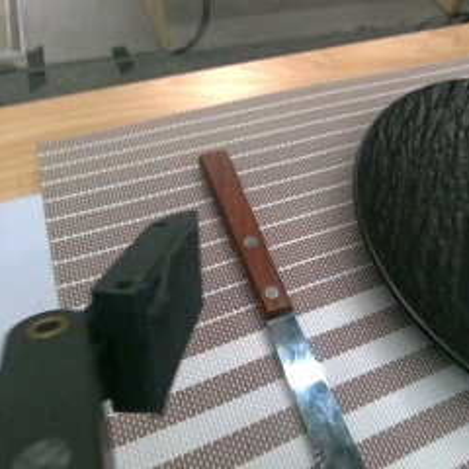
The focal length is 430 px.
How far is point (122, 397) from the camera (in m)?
0.077
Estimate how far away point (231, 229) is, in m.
0.201
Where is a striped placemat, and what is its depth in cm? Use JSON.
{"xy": [426, 417], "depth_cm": 17.0}
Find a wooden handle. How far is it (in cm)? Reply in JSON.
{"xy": [215, 163], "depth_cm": 22.2}
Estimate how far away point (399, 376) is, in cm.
17.9
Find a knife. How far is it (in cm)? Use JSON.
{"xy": [319, 411], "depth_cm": 16.5}
